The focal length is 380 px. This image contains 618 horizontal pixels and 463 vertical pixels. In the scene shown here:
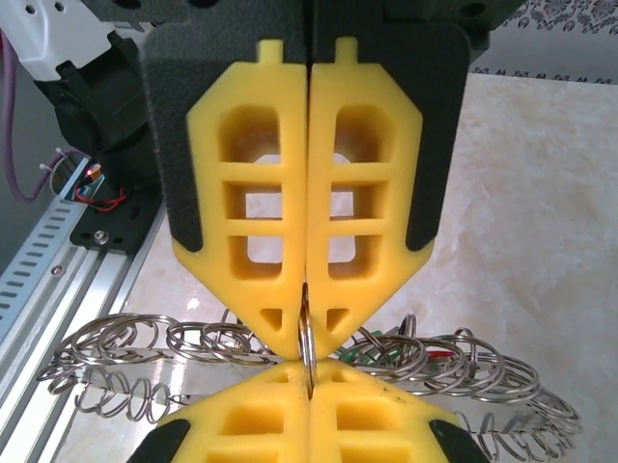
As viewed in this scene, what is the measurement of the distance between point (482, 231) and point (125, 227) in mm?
360

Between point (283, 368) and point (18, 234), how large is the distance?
1.397 ft

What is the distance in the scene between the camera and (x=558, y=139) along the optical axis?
1.492ft

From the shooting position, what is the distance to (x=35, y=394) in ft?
0.993

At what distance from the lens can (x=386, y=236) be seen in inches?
2.91

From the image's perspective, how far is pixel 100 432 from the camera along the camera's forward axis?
28.7 cm

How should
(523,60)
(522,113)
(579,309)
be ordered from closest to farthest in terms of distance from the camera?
(579,309), (522,113), (523,60)

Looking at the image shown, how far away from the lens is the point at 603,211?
0.394 m

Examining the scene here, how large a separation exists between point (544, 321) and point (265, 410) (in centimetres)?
33.9

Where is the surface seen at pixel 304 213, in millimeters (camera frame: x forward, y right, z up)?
(71, -1, 4)

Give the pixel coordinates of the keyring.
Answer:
(463,371)

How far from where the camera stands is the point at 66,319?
338 millimetres

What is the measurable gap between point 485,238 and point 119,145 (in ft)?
1.183

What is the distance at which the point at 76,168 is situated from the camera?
439 mm

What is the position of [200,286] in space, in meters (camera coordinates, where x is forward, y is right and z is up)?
(0.353, -0.101, -0.048)

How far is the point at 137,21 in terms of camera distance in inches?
3.51

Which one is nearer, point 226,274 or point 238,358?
point 226,274
